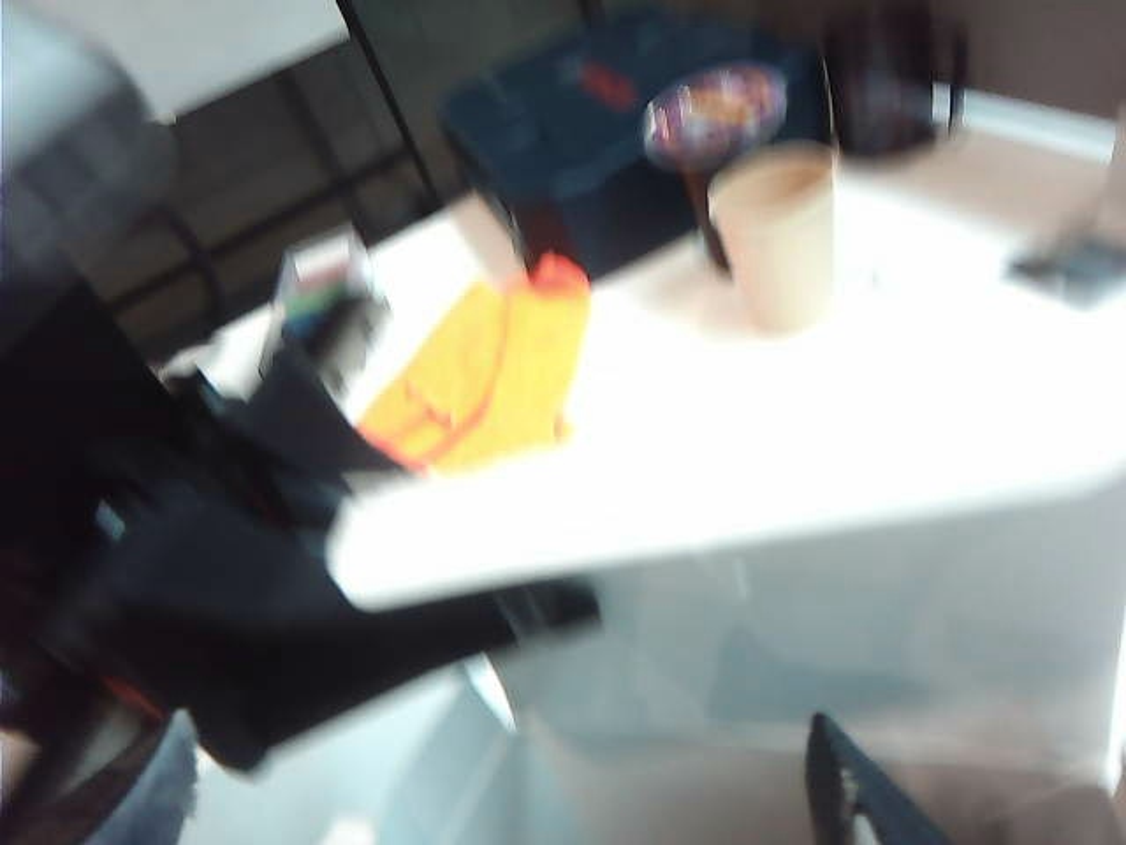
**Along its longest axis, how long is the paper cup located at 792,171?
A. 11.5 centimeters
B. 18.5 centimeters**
A. 11.5 centimeters

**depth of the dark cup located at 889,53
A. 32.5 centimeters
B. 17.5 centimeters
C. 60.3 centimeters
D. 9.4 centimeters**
C. 60.3 centimeters

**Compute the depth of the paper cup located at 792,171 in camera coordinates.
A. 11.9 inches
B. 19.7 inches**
B. 19.7 inches

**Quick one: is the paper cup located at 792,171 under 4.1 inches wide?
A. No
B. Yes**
B. Yes

